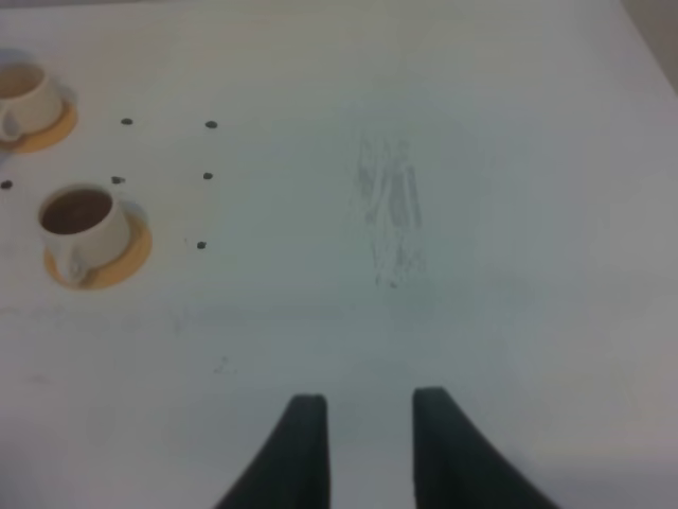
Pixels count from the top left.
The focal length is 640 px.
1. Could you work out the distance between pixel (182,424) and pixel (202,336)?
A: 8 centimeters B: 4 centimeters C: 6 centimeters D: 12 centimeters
C
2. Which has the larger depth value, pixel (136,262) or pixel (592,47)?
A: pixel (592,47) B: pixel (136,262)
A
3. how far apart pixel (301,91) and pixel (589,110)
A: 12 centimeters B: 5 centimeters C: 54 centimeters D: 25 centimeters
D
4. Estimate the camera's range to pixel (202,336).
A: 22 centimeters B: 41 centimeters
B
